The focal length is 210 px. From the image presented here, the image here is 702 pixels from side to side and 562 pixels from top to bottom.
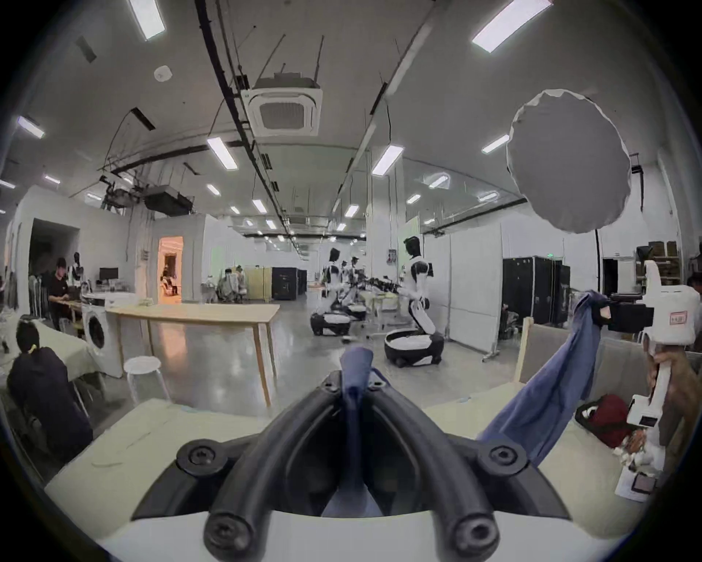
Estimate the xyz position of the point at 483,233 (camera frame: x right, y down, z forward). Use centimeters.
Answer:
(182.1, -66.7, 245.0)

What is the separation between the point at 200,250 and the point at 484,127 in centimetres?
909.4

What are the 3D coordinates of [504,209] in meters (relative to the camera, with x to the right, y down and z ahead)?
(5.607, -2.625, 5.974)

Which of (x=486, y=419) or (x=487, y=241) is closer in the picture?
(x=486, y=419)

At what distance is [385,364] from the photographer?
94.25 inches

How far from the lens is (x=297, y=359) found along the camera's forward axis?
8.474 ft

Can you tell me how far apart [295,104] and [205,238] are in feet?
17.696

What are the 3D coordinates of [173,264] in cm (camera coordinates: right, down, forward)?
(-598.2, -56.7, 530.5)

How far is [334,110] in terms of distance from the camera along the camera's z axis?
154.80 inches

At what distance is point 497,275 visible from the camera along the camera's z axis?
88.25 inches

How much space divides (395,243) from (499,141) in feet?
15.035

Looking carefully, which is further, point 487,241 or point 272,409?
point 487,241

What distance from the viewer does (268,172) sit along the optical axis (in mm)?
6947

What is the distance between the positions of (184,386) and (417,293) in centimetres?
269.8

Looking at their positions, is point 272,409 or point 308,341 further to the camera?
point 308,341

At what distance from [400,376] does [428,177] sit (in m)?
7.379

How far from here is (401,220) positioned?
19.305 feet

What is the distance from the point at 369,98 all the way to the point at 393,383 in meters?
5.380

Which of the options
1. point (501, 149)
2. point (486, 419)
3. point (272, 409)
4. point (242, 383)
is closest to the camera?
point (486, 419)

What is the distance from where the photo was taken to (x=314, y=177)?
24.314 ft

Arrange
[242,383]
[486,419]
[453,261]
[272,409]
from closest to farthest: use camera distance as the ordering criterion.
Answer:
[486,419]
[272,409]
[242,383]
[453,261]

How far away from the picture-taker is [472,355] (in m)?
2.429

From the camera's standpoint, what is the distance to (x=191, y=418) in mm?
573
